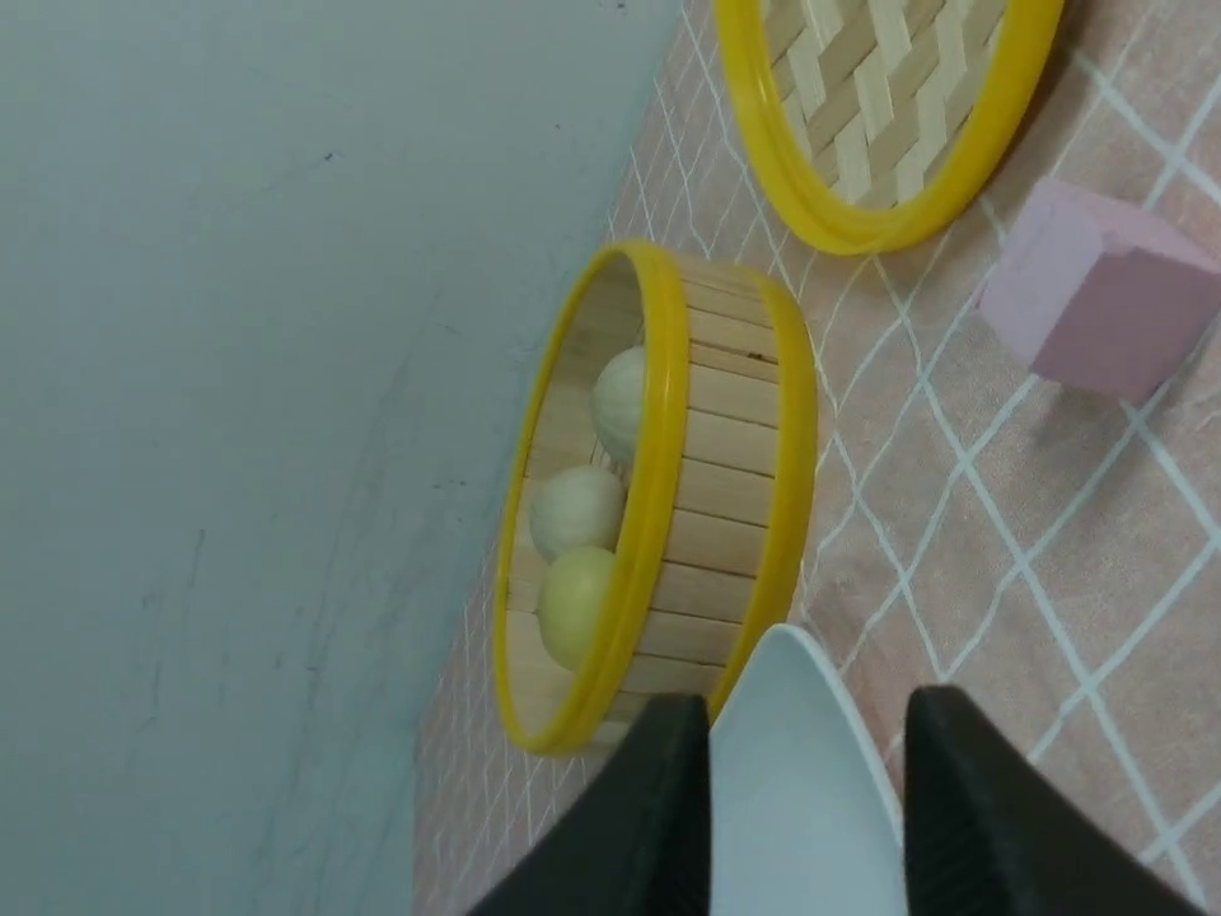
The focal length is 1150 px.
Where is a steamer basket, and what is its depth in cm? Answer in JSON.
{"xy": [721, 475], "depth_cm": 41.3}
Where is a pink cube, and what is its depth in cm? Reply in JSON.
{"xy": [1105, 290], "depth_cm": 24.5}
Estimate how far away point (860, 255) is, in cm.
42.3
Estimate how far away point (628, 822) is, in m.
0.088
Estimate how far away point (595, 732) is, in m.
0.442
